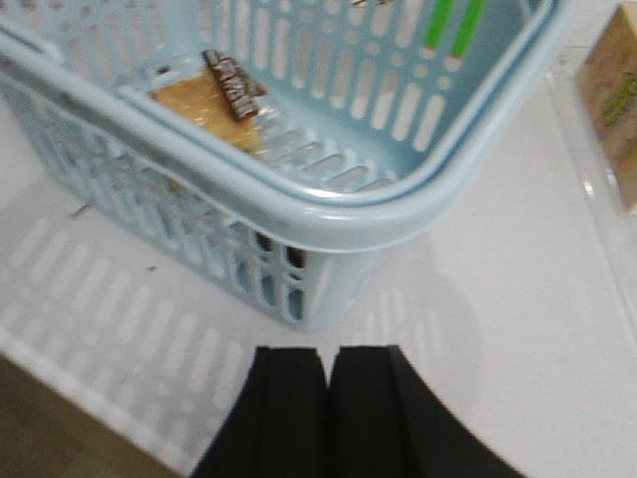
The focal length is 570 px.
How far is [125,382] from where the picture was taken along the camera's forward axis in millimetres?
359

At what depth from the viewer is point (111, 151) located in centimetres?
30.8

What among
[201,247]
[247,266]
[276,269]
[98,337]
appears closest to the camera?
[276,269]

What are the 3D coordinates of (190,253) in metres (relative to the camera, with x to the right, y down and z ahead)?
(-0.083, 0.009, 0.372)

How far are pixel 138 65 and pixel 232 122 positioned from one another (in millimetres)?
118

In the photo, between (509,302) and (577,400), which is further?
(509,302)

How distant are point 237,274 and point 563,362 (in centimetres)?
22.6

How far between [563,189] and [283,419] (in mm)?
434

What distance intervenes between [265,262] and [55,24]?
22.7 centimetres

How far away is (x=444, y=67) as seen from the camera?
37.6cm

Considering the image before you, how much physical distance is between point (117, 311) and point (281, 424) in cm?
32.2

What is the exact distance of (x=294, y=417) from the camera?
90 millimetres

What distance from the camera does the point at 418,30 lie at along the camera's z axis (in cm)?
36.8

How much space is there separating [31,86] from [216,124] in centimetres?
17.0

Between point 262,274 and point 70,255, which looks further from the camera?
point 70,255

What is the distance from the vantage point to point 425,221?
0.22 metres

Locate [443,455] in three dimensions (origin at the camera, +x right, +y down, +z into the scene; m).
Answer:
(0.017, 0.029, 0.078)

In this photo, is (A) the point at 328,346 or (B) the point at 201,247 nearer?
(B) the point at 201,247

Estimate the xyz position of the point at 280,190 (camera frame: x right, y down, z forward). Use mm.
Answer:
(-14, -18, 213)

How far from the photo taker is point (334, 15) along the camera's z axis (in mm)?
395

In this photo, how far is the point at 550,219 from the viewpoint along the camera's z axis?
450 millimetres

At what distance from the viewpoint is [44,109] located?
1.035 feet

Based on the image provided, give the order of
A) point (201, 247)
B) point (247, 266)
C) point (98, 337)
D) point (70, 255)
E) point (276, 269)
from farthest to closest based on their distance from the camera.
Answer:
point (70, 255), point (98, 337), point (201, 247), point (247, 266), point (276, 269)
